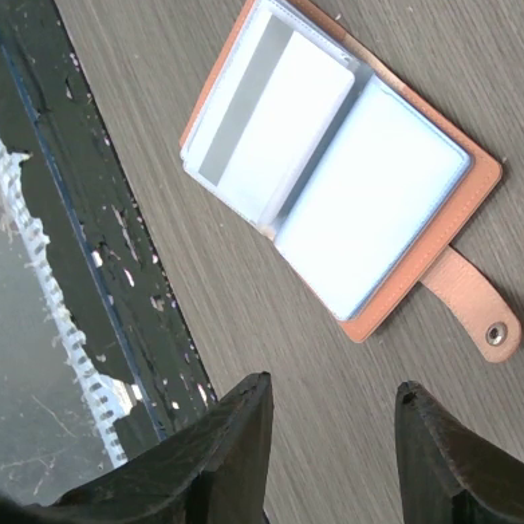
Input: Kindly provide the distance between the white credit card seen at (390, 168) and the card holder seen at (402, 248). Measure in cm. Number only.
Output: 3.5
Input: How far does the white credit card seen at (390, 168) extend at its longest? Measure in cm. Number only.
Output: 9.4
Input: Depth estimate for the white credit card seen at (390, 168), please. Measure in cm. Number only.
Output: 25.3
Input: Depth to the card holder seen at (402, 248), please. Measure in cm. Number only.
Output: 25.5
